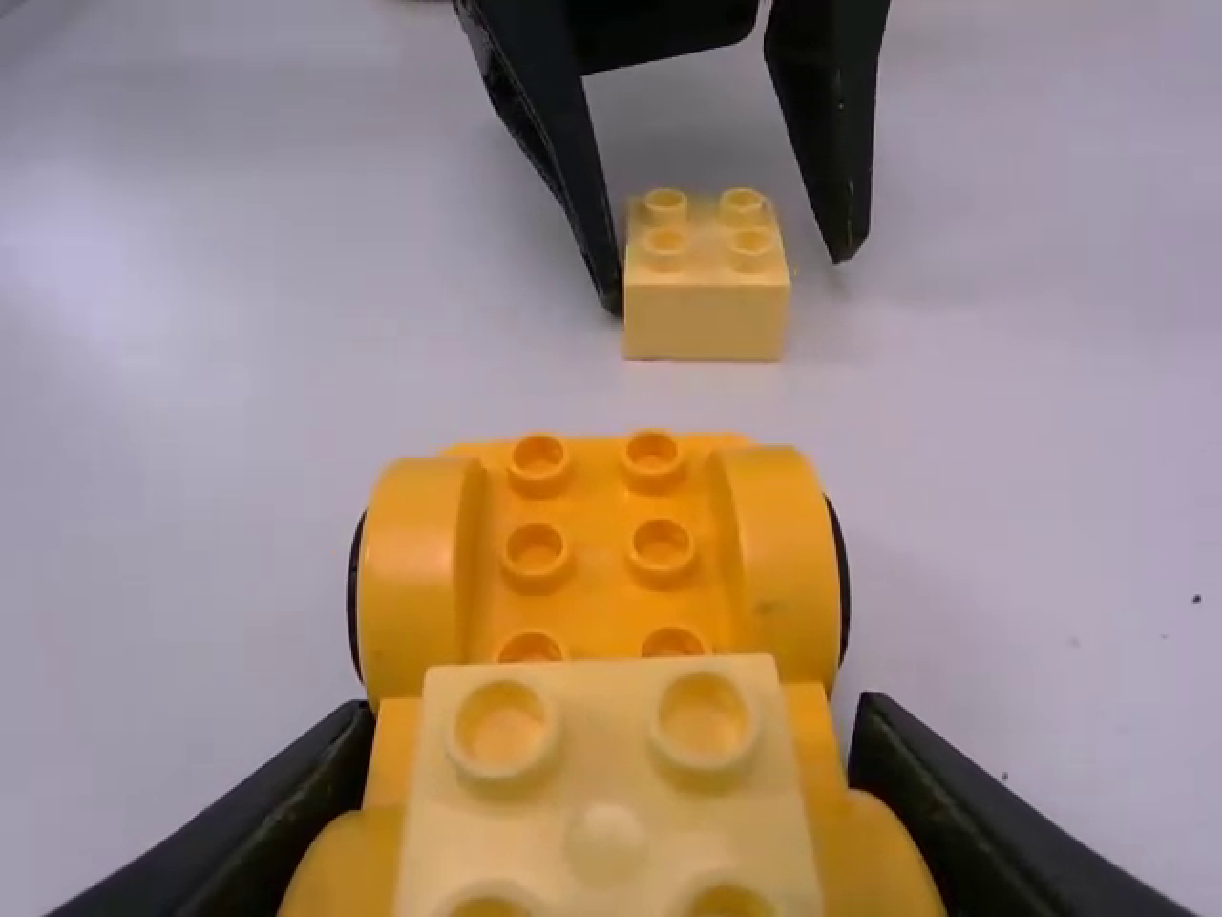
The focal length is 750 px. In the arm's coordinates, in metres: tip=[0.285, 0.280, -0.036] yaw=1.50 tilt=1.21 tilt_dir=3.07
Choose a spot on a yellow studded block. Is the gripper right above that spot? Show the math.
Yellow studded block: pixel (707, 276)
Going straight down, the gripper lands at: (618, 742)
Gap right in the image ~ 0.019 m
Gap up in the image ~ 0.087 m
Image right, in the arm's axes = (cos(yaw), sin(yaw)) = (cos(1.50), sin(1.50)) = (0.071, 0.997)
Image up, in the arm's axes = (-sin(yaw), cos(yaw)) = (-0.997, 0.071)
Move = gap right * image right + gap up * image up = 0.019 * (0.071, 0.997) + 0.087 * (-0.997, 0.071) = (-0.085, 0.025) m
Target = tip + move = (0.285, 0.280) + (-0.085, 0.025) = (0.200, 0.305) m
Distance to move = sqrt((-0.085)**2 + 0.025**2) = 0.089 m
Lined up (within 0.02 m)? 0.089 >= 0.02, so no
